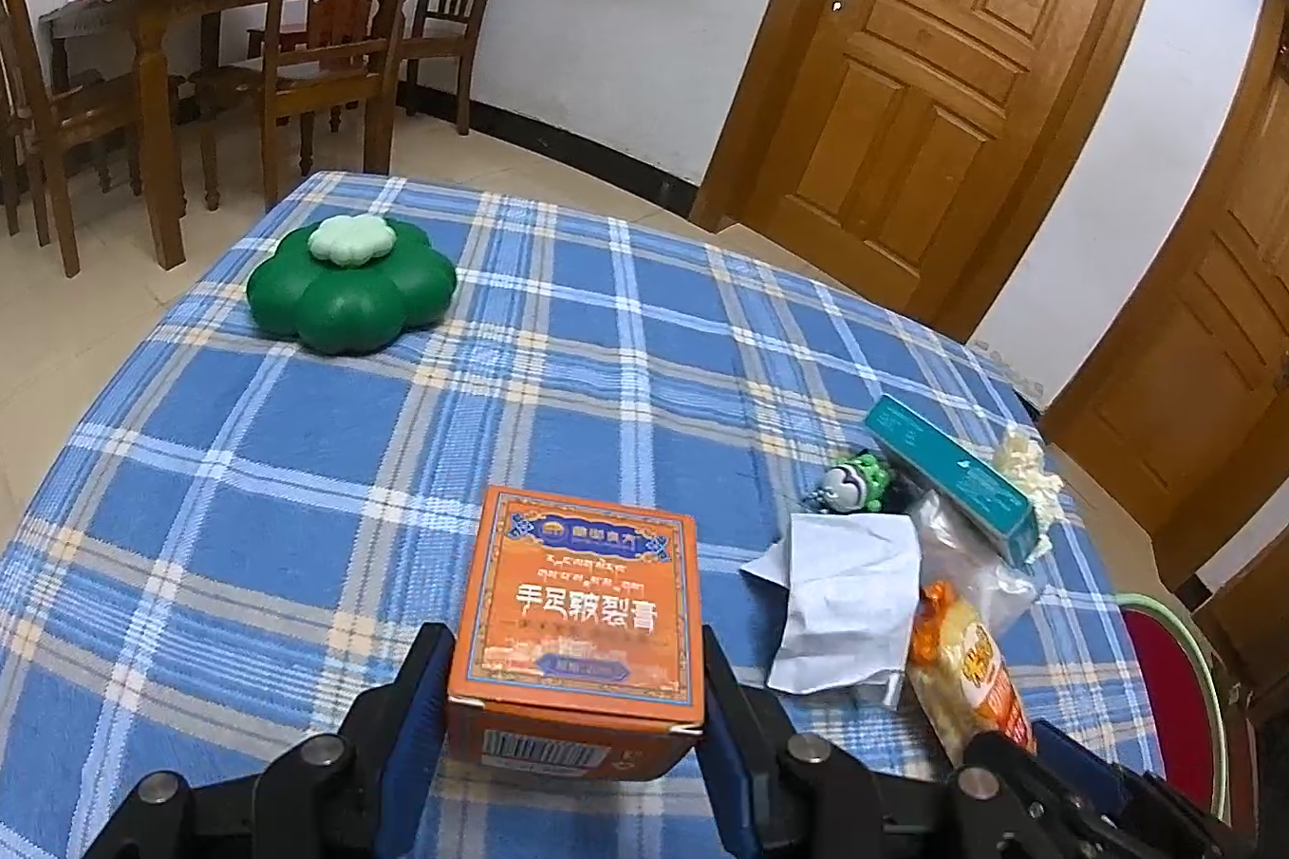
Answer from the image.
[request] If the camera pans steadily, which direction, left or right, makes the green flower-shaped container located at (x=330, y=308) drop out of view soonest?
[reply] right
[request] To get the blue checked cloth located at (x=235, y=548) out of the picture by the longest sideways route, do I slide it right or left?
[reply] right
